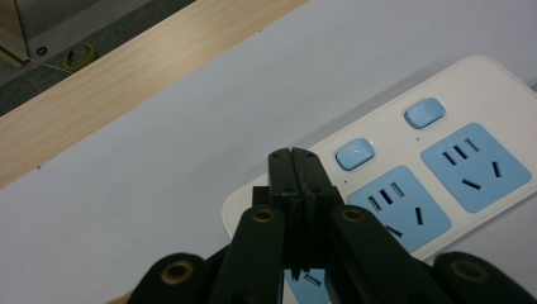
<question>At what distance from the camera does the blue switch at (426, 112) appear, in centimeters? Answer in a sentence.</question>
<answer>The estimated depth of the blue switch at (426, 112) from the camera is 13.8 cm.</answer>
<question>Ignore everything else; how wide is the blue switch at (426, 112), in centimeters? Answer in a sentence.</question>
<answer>For the blue switch at (426, 112), the width is 1.2 cm.</answer>
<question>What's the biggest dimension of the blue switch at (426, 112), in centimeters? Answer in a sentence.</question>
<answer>The length of the blue switch at (426, 112) is about 1.9 cm.</answer>
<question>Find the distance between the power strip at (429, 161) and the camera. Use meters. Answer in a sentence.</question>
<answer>From the viewpoint of this photo, the power strip at (429, 161) is 0.130 m away.</answer>
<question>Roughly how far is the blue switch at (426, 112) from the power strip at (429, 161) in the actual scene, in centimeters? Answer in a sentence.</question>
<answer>The segment joining the blue switch at (426, 112) and the power strip at (429, 161) has a length of 2.6 cm.</answer>
